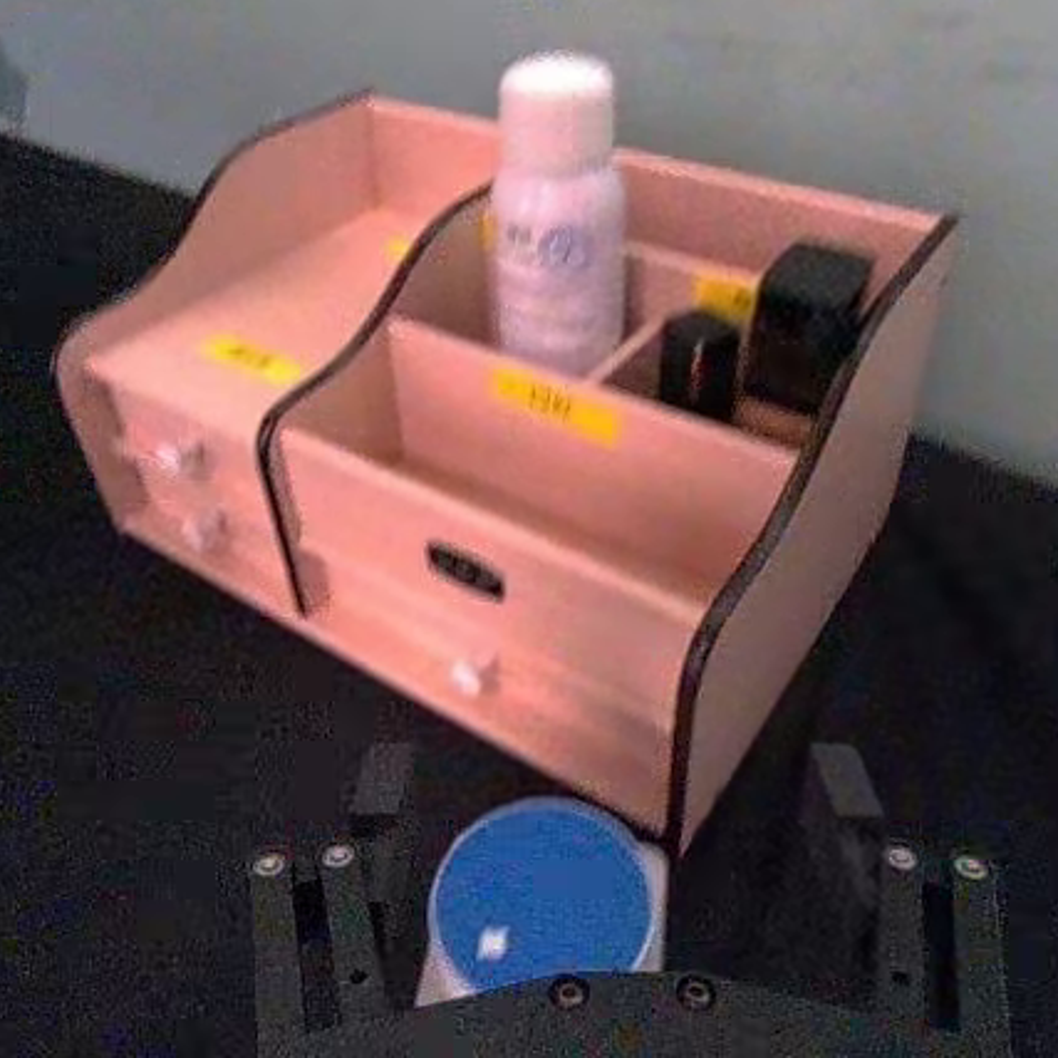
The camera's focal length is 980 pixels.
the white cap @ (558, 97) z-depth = 28.8 centimeters
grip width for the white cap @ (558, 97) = 3.4 centimeters
